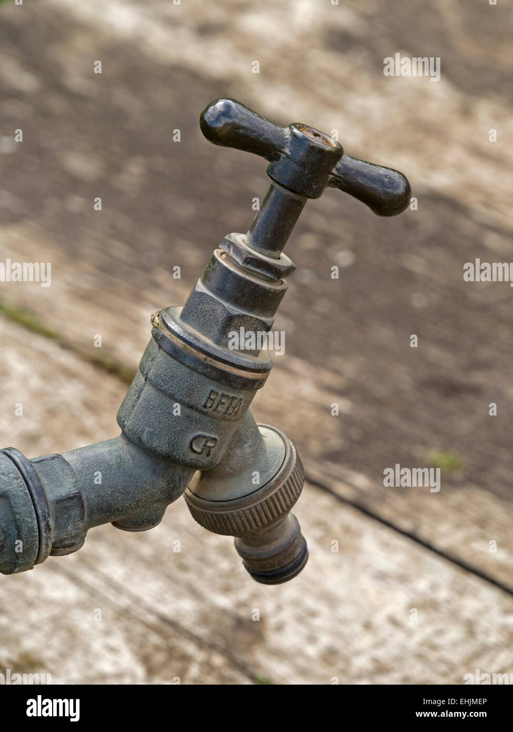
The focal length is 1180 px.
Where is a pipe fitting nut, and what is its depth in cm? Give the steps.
Position in the image: (253, 503)
Edge pixels: (200, 525), (304, 478)
Apparent size = √((304 - 200)² + (525 - 478)²) = 114 px
Actual size ≈ 3.4 cm
Depth = focal length × actual size / apparent size = 1180 × 3.4 / 114 = 35.2 cm
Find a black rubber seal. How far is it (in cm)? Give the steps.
Position in the image: (204, 364)
Edge pixels: (151, 334), (259, 388)
Apparent size = √((259 - 151)² + (388 - 334)²) = 121 px
Actual size ≈ 3.3 cm
Depth = focal length × actual size / apparent size = 1180 × 3.3 / 121 = 32.2 cm
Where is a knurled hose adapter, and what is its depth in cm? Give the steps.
Position in the image: (259, 523)
Edge pixels: (207, 471), (292, 577)
Apparent size = √((292 - 207)² + (577 - 471)²) = 136 px
Actual size ≈ 4.1 cm
Depth = focal length × actual size / apparent size = 1180 × 4.1 / 136 = 35.6 cm
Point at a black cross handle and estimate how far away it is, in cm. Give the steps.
Position in the image: (299, 169)
Edge pixels: (201, 129), (400, 211)
Apparent size = √((400 - 201)² + (211 - 129)²) = 215 px
Actual size ≈ 5.8 cm
Depth = focal length × actual size / apparent size = 1180 × 5.8 / 215 = 31.8 cm
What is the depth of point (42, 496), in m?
0.315
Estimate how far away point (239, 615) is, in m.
0.424
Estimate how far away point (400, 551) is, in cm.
45.1
